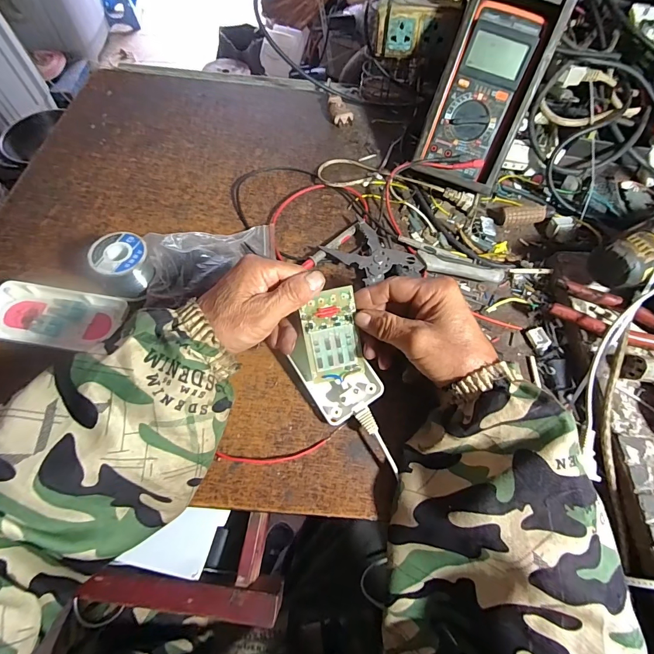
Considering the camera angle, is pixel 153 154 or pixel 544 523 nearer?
pixel 544 523

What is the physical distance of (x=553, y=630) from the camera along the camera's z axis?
245 millimetres

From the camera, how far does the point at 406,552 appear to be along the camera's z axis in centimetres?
29.6

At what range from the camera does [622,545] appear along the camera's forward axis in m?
0.312

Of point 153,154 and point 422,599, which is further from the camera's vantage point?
point 153,154

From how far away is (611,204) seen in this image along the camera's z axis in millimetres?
475

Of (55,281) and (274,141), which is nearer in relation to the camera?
(55,281)

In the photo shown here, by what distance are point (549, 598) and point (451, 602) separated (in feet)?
0.262

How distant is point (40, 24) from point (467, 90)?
86.95 inches

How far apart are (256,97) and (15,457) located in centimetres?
55.3

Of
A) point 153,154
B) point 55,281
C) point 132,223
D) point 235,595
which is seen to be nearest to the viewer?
point 235,595

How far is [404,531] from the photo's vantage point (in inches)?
11.60

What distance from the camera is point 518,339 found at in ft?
1.311

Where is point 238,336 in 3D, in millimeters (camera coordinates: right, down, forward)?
(-68, 7, 289)

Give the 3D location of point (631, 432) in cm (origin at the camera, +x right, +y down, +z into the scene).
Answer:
(27.2, 9.4, 32.9)

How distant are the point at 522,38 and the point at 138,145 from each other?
491 millimetres

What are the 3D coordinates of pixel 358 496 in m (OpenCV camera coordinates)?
(0.027, 0.145, 0.321)

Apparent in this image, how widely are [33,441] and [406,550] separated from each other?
0.920ft

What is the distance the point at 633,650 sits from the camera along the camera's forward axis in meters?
0.233

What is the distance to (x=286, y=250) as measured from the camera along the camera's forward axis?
0.434m

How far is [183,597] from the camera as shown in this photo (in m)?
0.339

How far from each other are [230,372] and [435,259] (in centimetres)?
25.4

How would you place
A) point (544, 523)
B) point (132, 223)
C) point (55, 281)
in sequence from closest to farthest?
point (544, 523) < point (55, 281) < point (132, 223)
